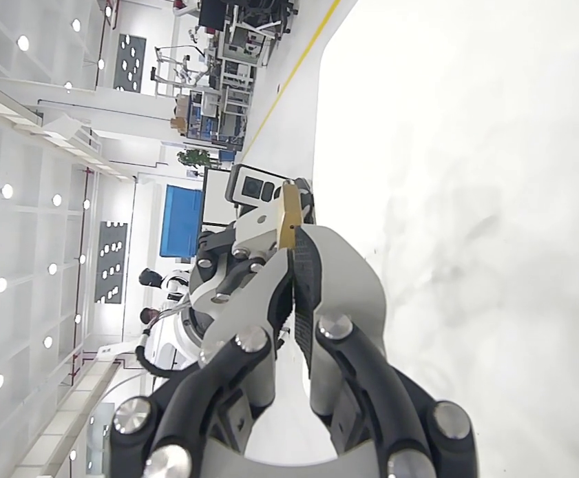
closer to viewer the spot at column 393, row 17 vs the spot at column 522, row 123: the spot at column 522, row 123
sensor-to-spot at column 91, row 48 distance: 5803 millimetres
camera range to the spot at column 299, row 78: 3411 millimetres
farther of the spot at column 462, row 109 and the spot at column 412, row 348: the spot at column 412, row 348
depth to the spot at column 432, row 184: 268 millimetres
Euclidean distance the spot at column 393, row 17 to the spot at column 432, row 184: 202 millimetres
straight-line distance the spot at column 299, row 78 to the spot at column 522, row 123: 3581 millimetres
